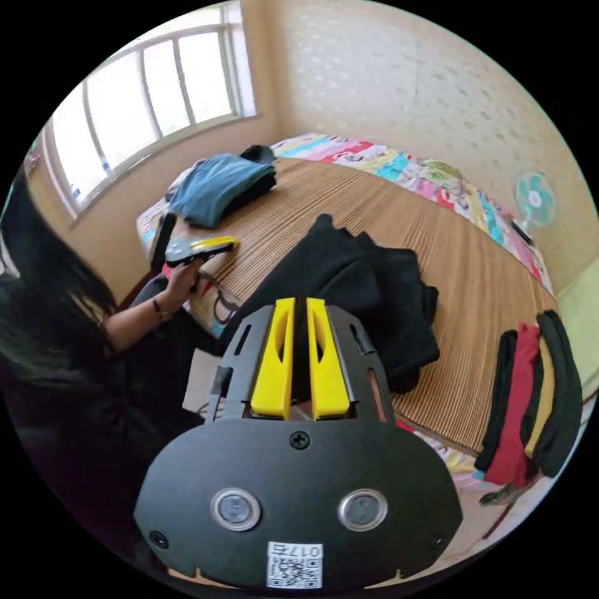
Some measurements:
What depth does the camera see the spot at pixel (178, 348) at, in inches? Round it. Around 16 inches.
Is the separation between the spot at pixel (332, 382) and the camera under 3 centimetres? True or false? False
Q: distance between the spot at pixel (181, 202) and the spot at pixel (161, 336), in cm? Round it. It comes to 45 centimetres.
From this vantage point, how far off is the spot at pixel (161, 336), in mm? It's 376 millimetres away.
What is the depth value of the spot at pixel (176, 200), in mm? The spot at pixel (176, 200) sits about 484 millimetres away.
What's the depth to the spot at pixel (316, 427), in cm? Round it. Roughly 5 centimetres.
